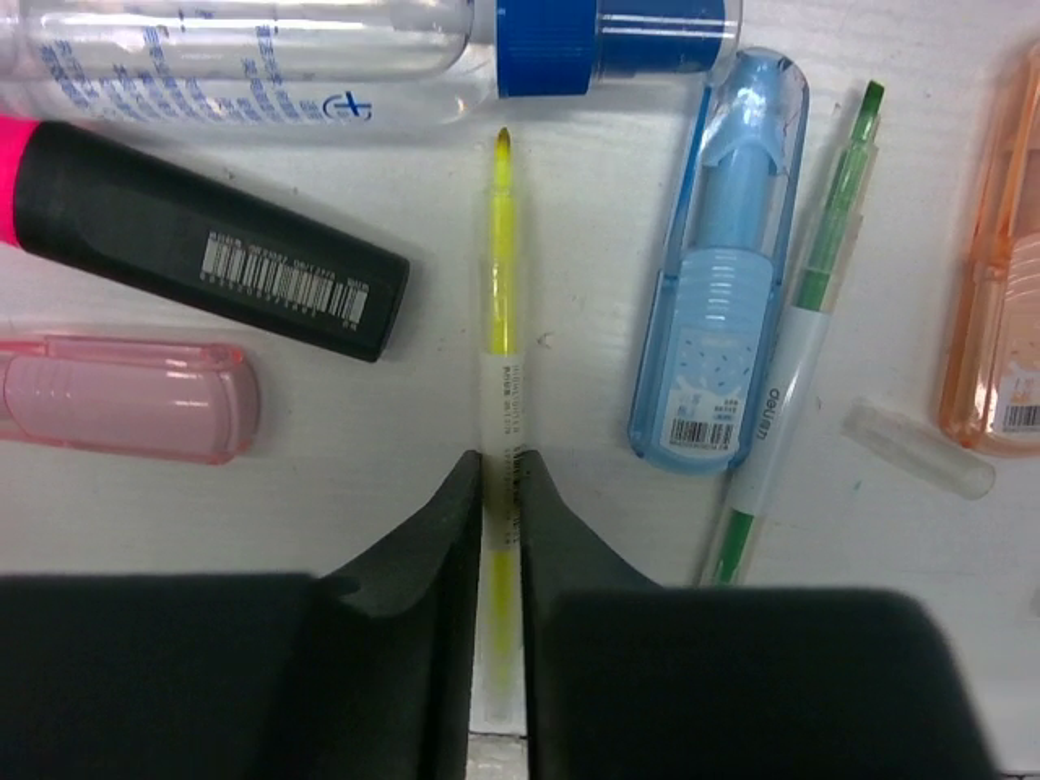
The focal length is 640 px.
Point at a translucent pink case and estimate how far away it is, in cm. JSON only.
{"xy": [122, 400], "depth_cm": 13.4}
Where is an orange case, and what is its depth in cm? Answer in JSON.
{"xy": [1001, 275], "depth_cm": 12.7}
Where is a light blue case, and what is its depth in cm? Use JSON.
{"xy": [723, 259], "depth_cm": 12.5}
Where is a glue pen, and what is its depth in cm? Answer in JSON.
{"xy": [246, 47], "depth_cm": 10.2}
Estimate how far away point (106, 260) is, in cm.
12.4
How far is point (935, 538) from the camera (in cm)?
15.7
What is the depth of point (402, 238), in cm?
13.6
